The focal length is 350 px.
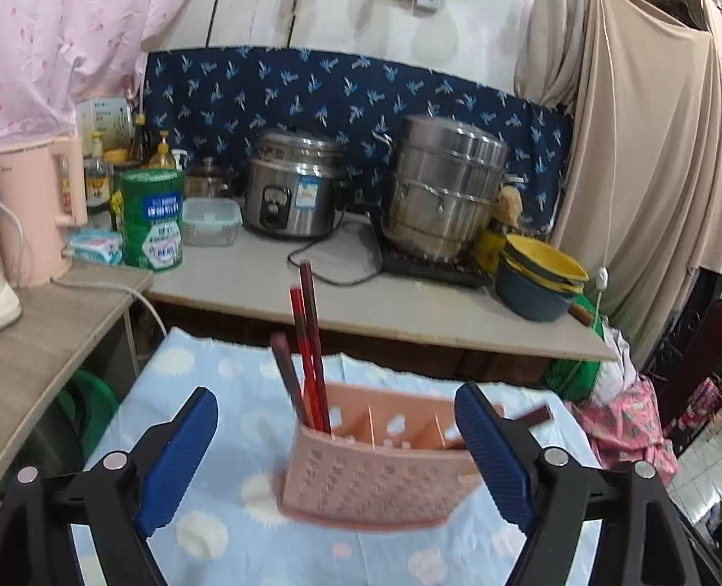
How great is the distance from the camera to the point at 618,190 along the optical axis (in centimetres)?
90.7

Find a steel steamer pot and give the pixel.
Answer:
[442, 185]

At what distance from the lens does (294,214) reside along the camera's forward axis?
0.79 meters

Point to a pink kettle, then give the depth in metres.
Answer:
[42, 208], 0.362 metres

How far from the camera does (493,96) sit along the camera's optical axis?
928mm

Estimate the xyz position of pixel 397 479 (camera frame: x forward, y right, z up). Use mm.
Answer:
(245, 31, -147)

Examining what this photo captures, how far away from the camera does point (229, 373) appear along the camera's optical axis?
1.415 ft

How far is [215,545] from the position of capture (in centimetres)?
22.8

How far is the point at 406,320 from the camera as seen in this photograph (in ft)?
2.07

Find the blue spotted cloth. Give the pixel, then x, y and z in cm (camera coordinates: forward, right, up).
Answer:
(219, 558), at (21.9, -11.7, -23.4)

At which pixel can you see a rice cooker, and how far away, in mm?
(290, 191), 760 mm

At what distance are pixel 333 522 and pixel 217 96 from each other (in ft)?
3.65

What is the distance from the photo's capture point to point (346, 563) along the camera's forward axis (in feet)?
0.81

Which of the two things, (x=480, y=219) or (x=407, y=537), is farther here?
(x=480, y=219)

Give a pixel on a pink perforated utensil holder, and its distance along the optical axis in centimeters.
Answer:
(377,476), 24.2 centimeters

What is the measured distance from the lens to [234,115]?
92.8 cm

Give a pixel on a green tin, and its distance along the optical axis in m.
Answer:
[152, 219], 0.522 m

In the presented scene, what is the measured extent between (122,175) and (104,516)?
0.64 meters

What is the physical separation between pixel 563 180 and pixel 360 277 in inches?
31.13

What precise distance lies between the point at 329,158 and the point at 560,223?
0.77 meters

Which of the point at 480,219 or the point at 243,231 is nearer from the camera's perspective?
the point at 480,219

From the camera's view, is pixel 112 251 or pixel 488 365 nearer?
pixel 112 251

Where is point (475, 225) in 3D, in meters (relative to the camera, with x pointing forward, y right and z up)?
(0.772, 0.270, 0.157)
